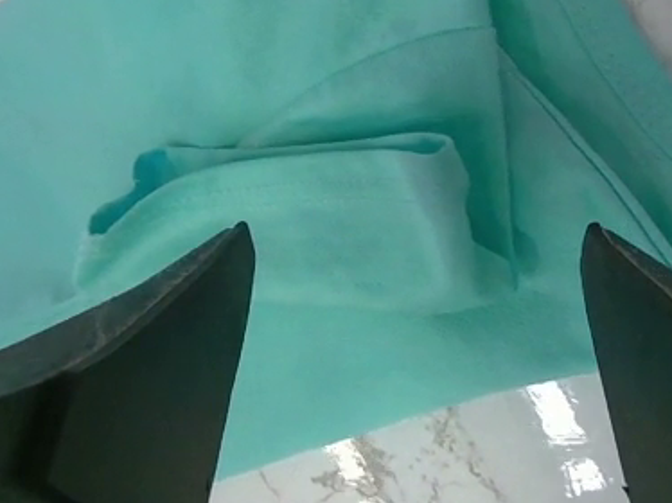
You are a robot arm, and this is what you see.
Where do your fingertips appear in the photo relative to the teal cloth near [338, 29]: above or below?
Below.

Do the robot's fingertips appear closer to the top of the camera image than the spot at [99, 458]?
Yes.

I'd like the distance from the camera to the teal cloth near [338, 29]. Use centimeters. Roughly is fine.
22 cm.

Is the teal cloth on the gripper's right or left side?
Left.

